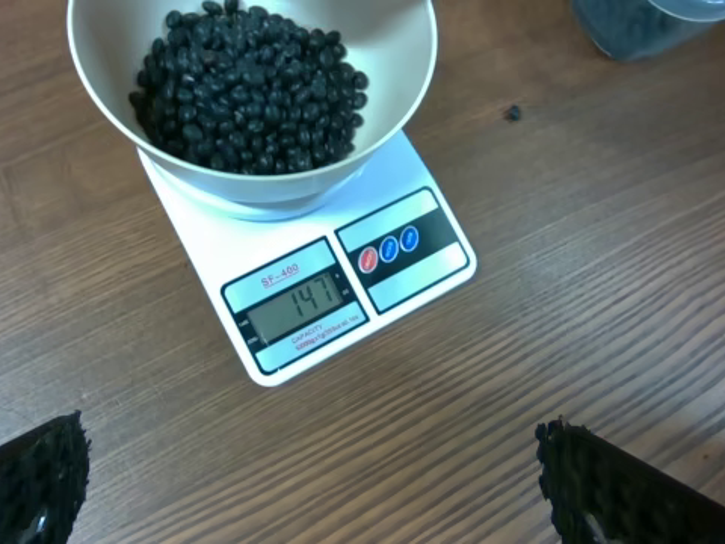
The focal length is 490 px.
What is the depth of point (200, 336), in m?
0.283
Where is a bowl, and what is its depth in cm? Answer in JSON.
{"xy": [387, 27], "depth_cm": 26.9}
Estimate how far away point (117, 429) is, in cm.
26.4
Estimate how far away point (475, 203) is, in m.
0.327
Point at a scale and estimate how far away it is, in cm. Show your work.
Pixel: (319, 266)
Edges: (199, 274), (419, 157)
Span in the image = √((419 - 199)² + (274 - 157)²) = 249 px
Physical span ≈ 15.0 cm
Distance from the camera = focal length × physical span / span in the image = 490 × 15.0 / 249 = 29.5 cm
